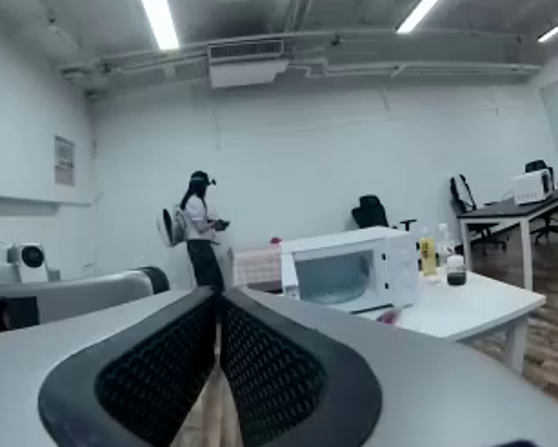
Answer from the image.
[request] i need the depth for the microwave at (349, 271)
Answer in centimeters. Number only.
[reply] 121
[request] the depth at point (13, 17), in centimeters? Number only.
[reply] 119
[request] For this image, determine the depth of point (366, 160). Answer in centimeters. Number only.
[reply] 374
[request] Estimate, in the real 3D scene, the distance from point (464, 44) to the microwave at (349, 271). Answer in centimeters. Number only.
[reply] 489
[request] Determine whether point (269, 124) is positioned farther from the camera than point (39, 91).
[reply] yes
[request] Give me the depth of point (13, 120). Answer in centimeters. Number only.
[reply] 152
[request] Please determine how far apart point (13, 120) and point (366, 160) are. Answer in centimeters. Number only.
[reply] 408
